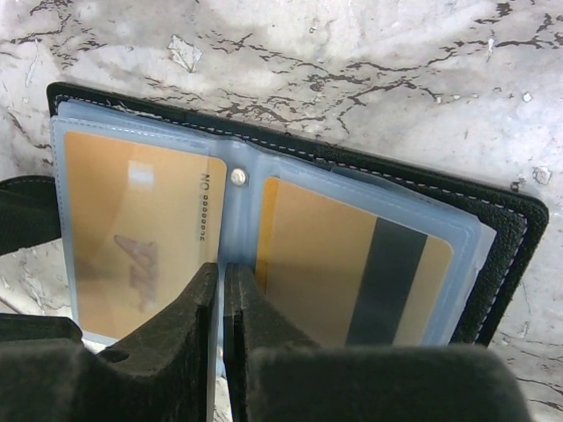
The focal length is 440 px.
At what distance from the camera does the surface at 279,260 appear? About 13.5 cm.
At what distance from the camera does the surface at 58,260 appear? About 19.4 cm.
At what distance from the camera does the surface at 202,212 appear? About 14.0 cm.
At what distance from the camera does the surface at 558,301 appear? About 11.6 cm.
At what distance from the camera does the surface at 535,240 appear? About 11.1 cm.
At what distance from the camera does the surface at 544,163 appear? About 10.5 cm.
